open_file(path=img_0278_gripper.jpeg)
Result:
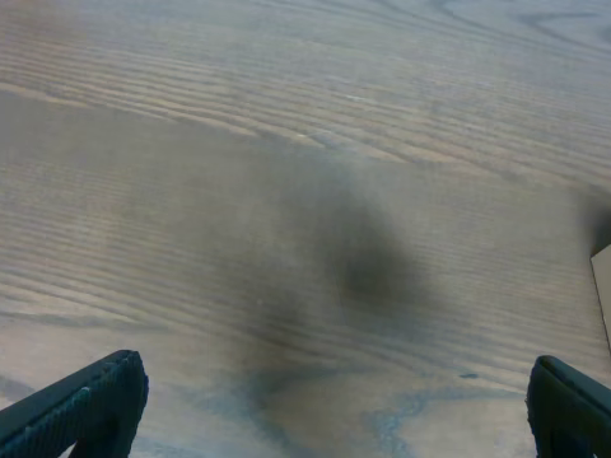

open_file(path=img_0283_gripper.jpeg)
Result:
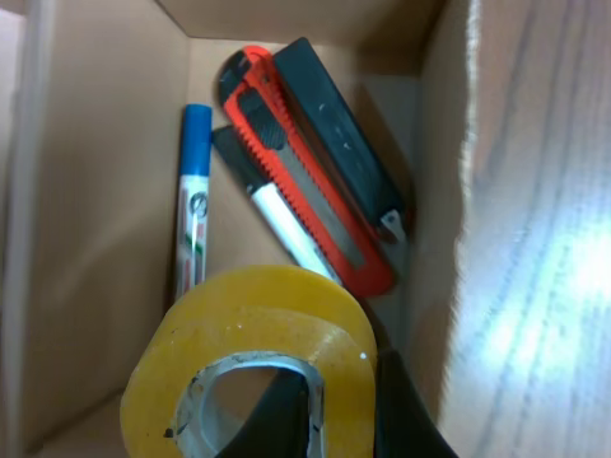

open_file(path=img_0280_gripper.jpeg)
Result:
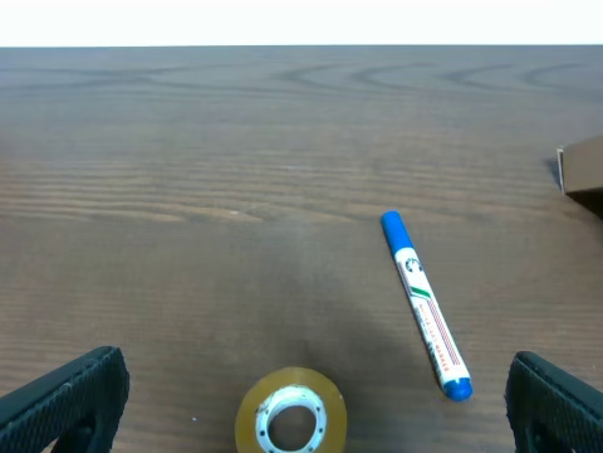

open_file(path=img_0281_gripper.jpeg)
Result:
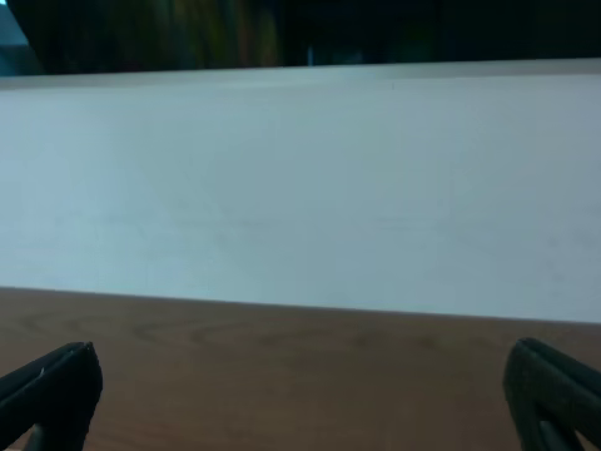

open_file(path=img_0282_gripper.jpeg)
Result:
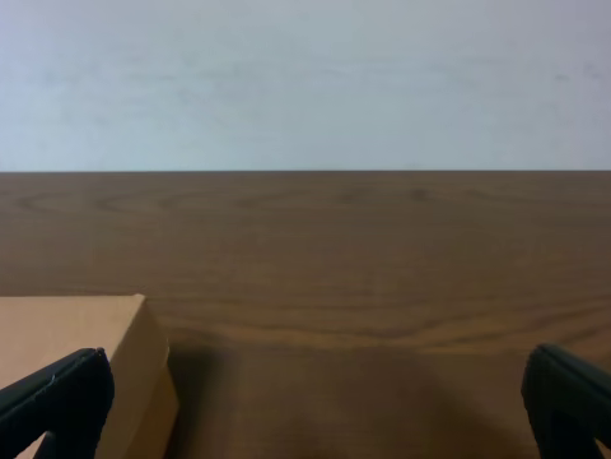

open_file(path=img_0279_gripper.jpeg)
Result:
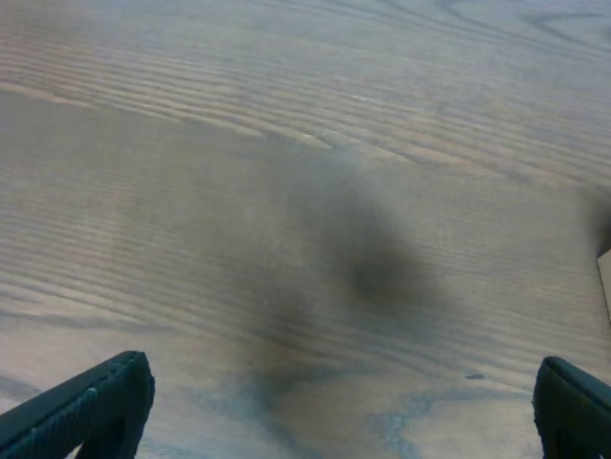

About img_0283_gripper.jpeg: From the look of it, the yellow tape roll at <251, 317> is 3.2 inches from the camera.
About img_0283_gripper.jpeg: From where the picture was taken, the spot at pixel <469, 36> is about 5.3 inches away.
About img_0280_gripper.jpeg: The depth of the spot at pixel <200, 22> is 21.8 inches.
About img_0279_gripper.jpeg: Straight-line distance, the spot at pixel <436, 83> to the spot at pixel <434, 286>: 8.8 inches.
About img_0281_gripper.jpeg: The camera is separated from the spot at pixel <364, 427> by 16.9 inches.
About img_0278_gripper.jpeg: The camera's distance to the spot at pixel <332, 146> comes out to 14.7 inches.
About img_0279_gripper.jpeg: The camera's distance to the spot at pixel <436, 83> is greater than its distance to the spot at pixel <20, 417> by 13.7 inches.
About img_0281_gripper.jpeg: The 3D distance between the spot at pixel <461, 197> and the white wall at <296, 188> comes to 9.6 inches.
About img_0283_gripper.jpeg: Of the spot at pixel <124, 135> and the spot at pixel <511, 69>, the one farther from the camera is the spot at pixel <511, 69>.
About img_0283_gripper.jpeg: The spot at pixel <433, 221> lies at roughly 6.7 inches from the camera.
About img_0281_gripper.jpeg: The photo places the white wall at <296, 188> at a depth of 24.6 inches.
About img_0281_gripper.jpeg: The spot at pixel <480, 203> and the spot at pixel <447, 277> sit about 4.9 inches from each other.
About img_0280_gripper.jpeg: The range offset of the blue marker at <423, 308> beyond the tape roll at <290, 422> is 1.3 inches.
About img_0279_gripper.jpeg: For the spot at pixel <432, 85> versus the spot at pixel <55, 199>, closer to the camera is the spot at pixel <55, 199>.
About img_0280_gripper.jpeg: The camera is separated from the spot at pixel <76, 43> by 23.0 inches.
